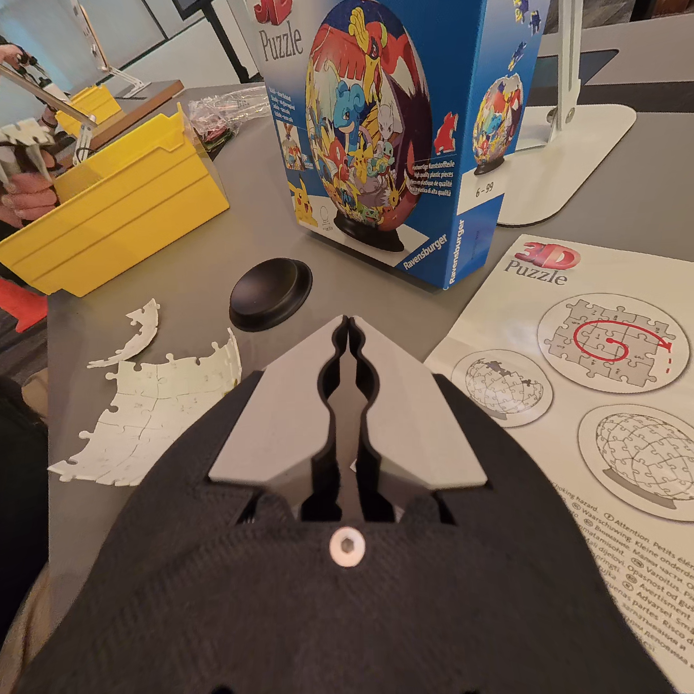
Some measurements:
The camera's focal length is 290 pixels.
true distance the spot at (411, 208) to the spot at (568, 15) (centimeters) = 15.3
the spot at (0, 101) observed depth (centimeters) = 294.6
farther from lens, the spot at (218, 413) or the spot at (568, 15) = spot at (568, 15)
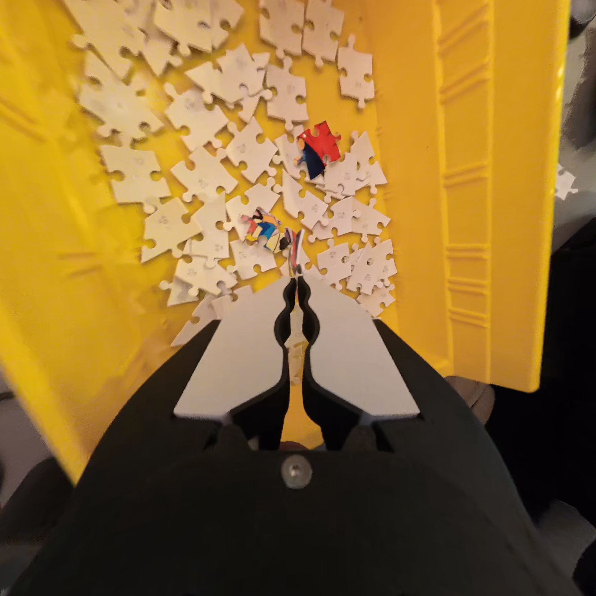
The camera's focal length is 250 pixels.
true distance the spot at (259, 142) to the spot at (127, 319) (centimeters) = 13.2
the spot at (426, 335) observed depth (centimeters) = 21.2
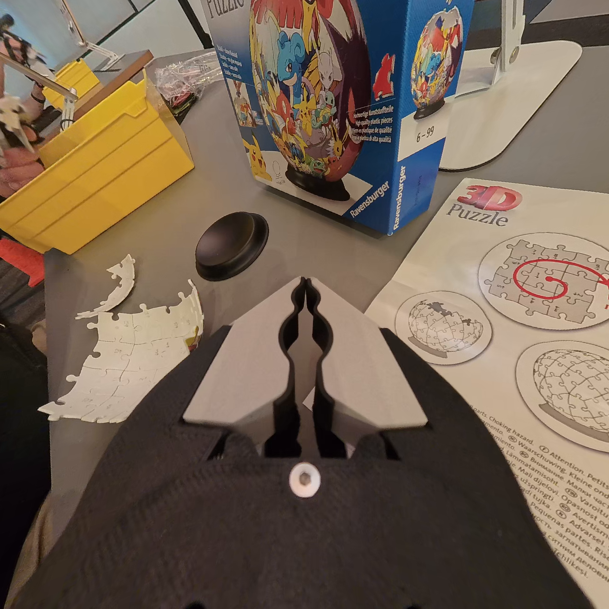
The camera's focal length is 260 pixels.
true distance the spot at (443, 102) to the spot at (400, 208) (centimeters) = 5.9
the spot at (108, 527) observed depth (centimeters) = 4.6
